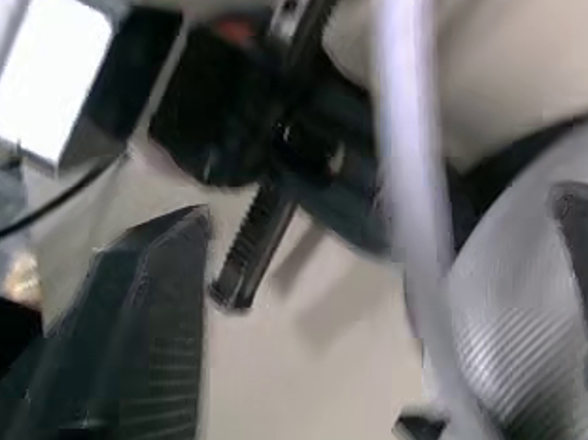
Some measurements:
From where the picture was taken, the point at x=545, y=82 is about 21.7 cm away.
distance from the point at x=112, y=369 to the point at x=76, y=327 is roughly 0.7 cm
The distance between the lens and the point at x=220, y=131 is 18.7 cm.
From the lens, the point at x=241, y=72 is about 18.2 cm away.
Along the camera's viewing axis, the point at x=106, y=116 is 16.3 cm out.
Seen from the camera, the point at x=273, y=46 lies further off than the point at x=112, y=369 by about 11.4 cm.
Measured from the camera, the point at x=76, y=327 is 7.4 cm away.
